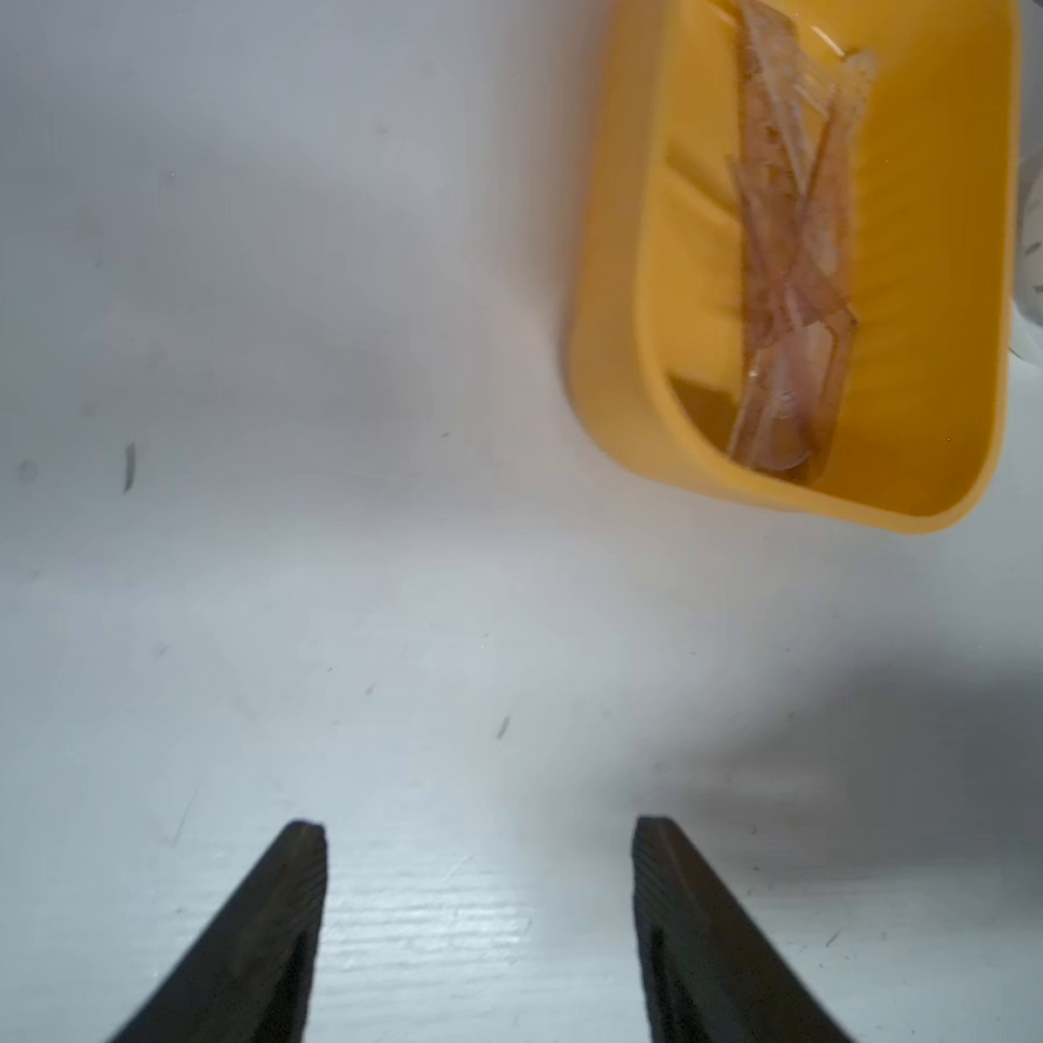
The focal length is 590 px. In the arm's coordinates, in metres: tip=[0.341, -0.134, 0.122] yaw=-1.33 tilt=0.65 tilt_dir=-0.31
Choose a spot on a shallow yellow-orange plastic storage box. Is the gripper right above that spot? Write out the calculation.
Shallow yellow-orange plastic storage box: at (946, 34)
Going straight down, the gripper lands at: (361, 695)
Error right in the picture ≈ 0.241 m
Error up in the picture ≈ 0.254 m
Picture right, in the arm's axes = (cos(yaw), sin(yaw)) = (cos(-1.33), sin(-1.33)) = (0.238, -0.971)
Picture up, in the arm's axes = (-sin(yaw), cos(yaw)) = (0.971, 0.238)
Move = error right × picture right + error up × picture up = 0.241 × (0.238, -0.971) + 0.254 × (0.971, 0.238) = (0.304, -0.174) m
Target = tip + move = (0.341, -0.134) + (0.304, -0.174) = (0.645, -0.308) m
Length of the move = √(0.304² + (-0.174)²) = 0.350 m
Lined up (within 0.02 m)? 0.350 ≥ 0.02, so no
